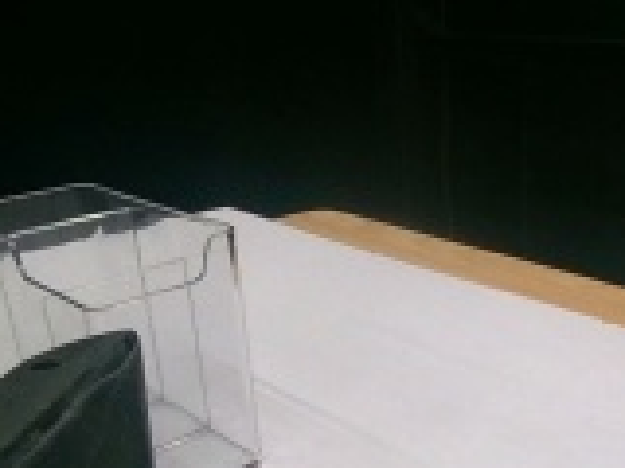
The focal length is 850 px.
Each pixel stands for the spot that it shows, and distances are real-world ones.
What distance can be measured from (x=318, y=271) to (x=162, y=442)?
27.6cm

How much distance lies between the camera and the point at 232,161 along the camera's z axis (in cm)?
146.0

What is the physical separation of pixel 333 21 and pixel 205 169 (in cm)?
37.6

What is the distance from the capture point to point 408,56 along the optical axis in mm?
1610

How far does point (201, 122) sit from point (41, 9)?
0.286m

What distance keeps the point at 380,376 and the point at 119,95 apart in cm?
98.9

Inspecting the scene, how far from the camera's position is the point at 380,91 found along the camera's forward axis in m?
1.639

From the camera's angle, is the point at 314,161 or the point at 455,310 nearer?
the point at 455,310

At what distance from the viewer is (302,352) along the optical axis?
0.460 meters

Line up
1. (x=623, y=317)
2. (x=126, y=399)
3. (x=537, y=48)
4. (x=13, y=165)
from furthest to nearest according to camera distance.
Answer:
(x=537, y=48) > (x=13, y=165) > (x=623, y=317) > (x=126, y=399)

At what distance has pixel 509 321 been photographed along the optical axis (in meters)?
0.479

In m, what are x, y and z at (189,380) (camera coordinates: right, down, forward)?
(-0.045, 0.055, 0.327)

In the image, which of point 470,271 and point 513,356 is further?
point 470,271

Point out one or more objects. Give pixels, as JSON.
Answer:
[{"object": "box", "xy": [115, 325]}]

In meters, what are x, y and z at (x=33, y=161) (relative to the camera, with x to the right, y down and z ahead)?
(-0.373, -0.095, 1.245)

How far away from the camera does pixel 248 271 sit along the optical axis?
60.0cm

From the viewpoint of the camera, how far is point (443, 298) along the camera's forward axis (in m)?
0.524

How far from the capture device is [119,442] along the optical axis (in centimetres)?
8.6
